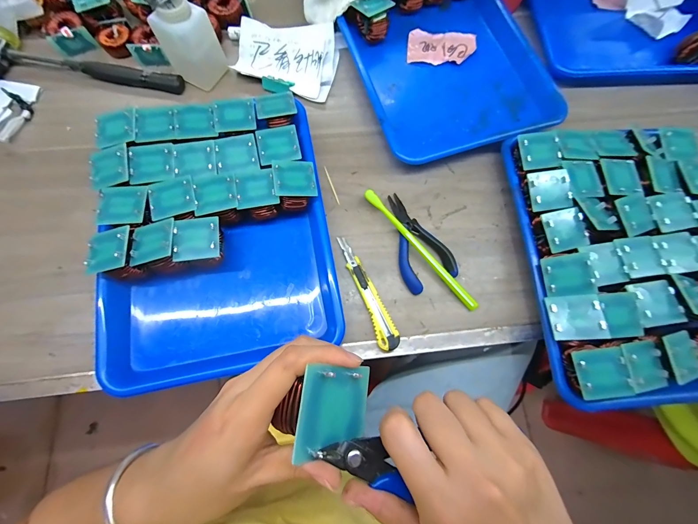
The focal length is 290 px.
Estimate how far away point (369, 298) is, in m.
0.334
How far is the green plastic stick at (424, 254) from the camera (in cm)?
35.5
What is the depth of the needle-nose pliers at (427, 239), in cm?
35.9
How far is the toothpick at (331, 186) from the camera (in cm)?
38.4
